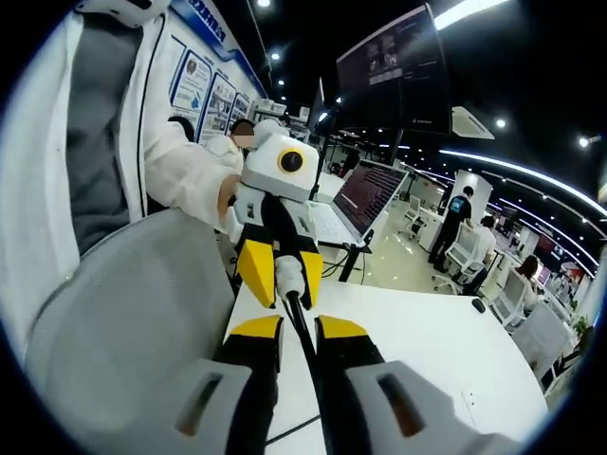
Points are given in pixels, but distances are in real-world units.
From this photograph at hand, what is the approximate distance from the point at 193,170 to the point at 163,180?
0.197ft

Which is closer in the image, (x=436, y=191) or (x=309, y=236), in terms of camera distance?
(x=309, y=236)

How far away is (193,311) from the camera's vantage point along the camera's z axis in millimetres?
286

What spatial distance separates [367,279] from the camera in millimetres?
2175

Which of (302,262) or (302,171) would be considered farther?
(302,171)

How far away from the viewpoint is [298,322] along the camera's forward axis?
11.0cm

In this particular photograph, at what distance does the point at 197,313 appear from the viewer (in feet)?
0.964

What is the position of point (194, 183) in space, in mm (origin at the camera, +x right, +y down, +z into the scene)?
(-161, -68, 262)

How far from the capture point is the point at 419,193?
5072 mm

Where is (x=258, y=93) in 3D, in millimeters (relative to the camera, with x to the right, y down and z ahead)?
(-957, -2886, 3478)

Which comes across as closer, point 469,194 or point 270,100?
point 469,194

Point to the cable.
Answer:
[302,334]

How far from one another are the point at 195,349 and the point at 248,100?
13.116 feet

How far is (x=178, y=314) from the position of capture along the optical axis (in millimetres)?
249

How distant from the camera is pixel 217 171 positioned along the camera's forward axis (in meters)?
0.265

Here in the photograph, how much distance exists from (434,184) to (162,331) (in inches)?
245.81

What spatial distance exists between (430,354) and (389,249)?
9.888ft

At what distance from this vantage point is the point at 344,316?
47.7cm

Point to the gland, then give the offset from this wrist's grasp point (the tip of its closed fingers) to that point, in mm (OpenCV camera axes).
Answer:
(289, 275), offset (-13, -30, 8)
